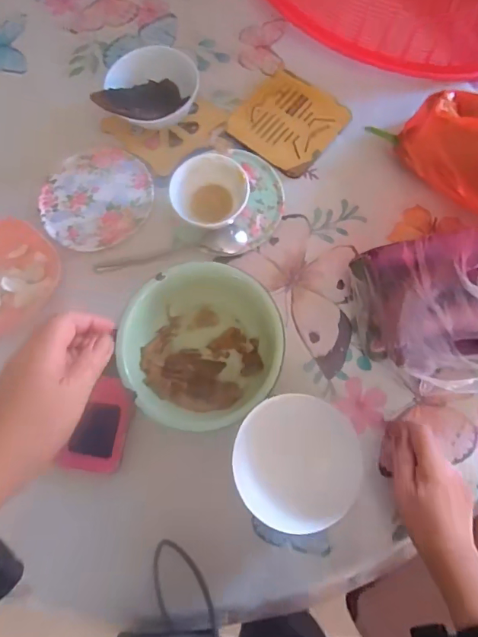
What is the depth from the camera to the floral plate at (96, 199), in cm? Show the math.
Opposite edges: (38, 199), (154, 199)
Actual span across the line of sight ~ 16.0 cm
Span in the image = 154 - 38 = 116 px
Focal length ~ 450 px
Distance from the camera = focal length * actual span / span in the image = 450 * 16.0 / 116 = 62.1 cm
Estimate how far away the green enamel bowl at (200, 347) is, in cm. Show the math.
Opposite edges: (115, 347), (285, 347)
Actual span across the line of sight ~ 20.3 cm
Span in the image = 285 - 115 = 170 px
Distance from the camera = focal length * actual span / span in the image = 450 * 20.3 / 170 = 53.7 cm
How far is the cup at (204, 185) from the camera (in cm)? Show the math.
Opposite edges: (168, 190), (250, 190)
Actual span across the line of sight ~ 10.6 cm
Span in the image = 250 - 168 = 82 px
Distance from the camera = focal length * actual span / span in the image = 450 * 10.6 / 82 = 58.2 cm
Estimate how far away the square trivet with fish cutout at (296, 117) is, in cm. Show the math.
Opposite edges: (250, 93), (326, 149)
Actual span across the line of sight ~ 13.6 cm
Span in the image = sqrt((326 - 250)**2 + (149 - 93)**2) = 94 px
Distance from the camera = focal length * actual span / span in the image = 450 * 13.6 / 94 = 65.1 cm
